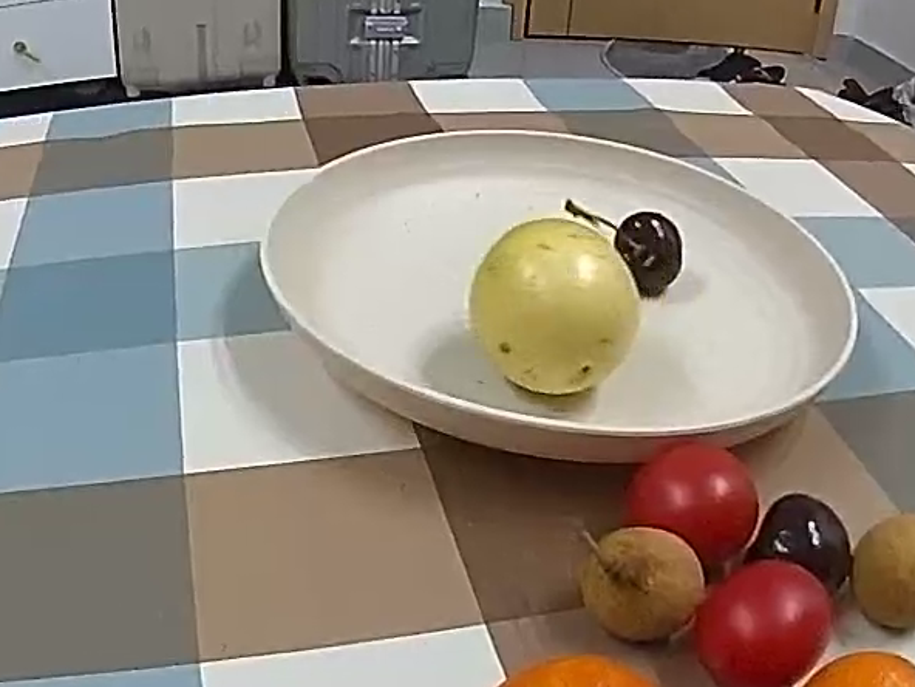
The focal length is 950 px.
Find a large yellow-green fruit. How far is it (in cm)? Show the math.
Pixel: (554, 294)
Edge pixels: (505, 235), (605, 376)
Size in pixels = sqrt((605 - 505)**2 + (376 - 235)**2) = 173 px
Real size ~ 4.9 cm
Depth = focal length * real size / size in pixels = 950 * 4.9 / 173 = 26.9 cm
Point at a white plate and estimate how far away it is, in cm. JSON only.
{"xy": [373, 252], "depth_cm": 33.9}
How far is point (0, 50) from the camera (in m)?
1.480
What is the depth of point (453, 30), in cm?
161.1
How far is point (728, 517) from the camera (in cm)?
21.9
